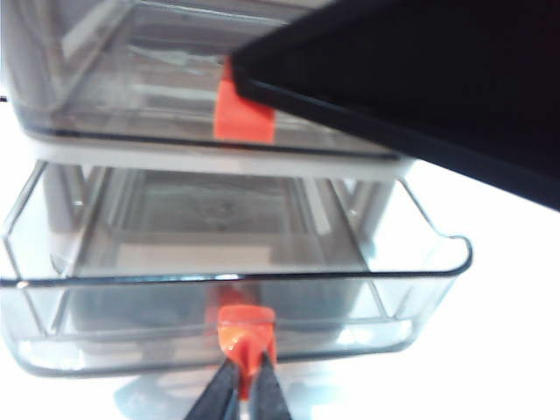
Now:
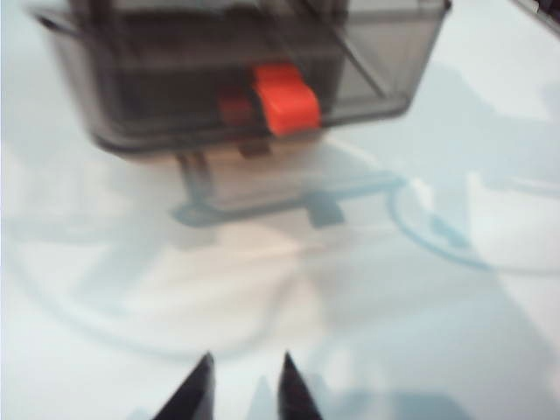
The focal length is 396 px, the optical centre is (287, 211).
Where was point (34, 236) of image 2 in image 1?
out of view
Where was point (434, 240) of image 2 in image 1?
out of view
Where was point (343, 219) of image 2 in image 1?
out of view
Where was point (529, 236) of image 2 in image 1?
out of view
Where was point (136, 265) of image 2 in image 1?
out of view
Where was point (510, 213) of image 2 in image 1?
out of view
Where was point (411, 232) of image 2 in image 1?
out of view
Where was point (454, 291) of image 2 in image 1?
out of view
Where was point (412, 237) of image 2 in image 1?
out of view
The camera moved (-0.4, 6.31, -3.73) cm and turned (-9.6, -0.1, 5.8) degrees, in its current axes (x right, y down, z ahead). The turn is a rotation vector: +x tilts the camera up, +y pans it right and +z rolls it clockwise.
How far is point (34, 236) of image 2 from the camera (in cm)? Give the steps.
In image 1: out of view, so can't triangulate
Depth by eye ≈ 18.3 cm
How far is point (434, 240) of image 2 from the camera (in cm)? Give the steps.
In image 1: out of view, so can't triangulate
Depth by eye ≈ 20.2 cm
